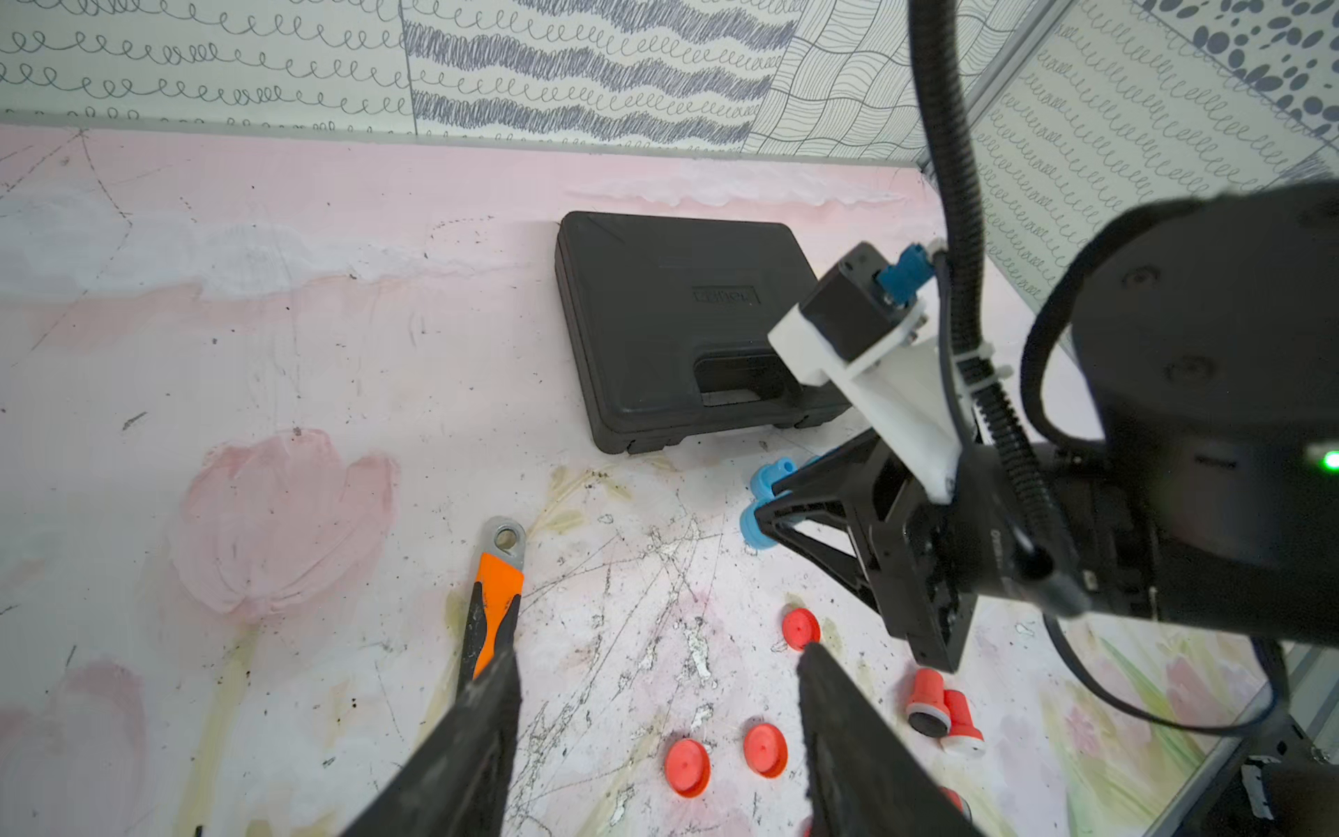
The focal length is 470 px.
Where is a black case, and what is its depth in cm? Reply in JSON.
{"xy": [676, 291], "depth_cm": 37.0}
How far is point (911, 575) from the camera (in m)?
0.167
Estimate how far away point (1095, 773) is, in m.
0.350
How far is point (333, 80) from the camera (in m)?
0.422
